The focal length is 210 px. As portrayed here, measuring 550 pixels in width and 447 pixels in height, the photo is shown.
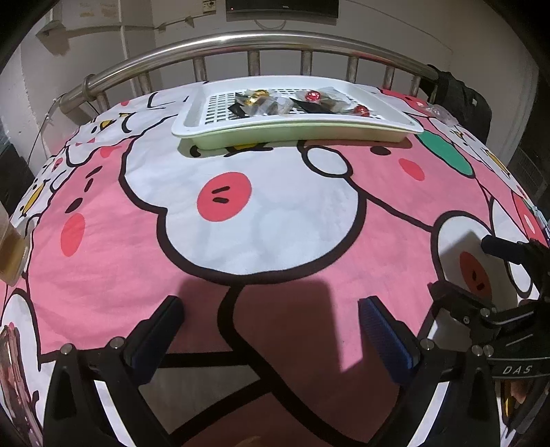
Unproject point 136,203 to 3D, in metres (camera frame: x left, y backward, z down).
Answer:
(0.120, -0.159, -0.030)

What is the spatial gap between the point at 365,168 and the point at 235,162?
5.08 inches

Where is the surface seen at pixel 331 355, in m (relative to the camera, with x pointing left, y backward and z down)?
(-0.031, -0.095, 0.062)

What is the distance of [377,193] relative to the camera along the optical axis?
0.557 feet

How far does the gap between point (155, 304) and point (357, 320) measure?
0.118 m

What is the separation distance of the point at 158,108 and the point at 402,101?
57.3cm

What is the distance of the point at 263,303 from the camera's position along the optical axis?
113 mm

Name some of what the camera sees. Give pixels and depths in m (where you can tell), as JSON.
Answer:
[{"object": "white slotted tray", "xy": [392, 127], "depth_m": 0.192}, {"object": "steel bed rail", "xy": [240, 41]}, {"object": "black bag", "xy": [463, 100]}]

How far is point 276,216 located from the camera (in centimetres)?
15.1

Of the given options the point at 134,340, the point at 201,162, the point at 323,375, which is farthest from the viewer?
the point at 201,162

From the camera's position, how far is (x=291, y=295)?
0.116 meters

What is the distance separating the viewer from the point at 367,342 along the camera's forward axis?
9.8 cm

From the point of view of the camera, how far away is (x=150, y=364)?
0.215ft

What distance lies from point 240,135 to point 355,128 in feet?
0.415

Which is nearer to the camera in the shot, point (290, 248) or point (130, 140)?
point (290, 248)

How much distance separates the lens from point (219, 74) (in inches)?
15.76

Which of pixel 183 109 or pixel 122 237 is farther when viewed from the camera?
pixel 183 109

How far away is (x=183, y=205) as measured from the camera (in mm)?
159
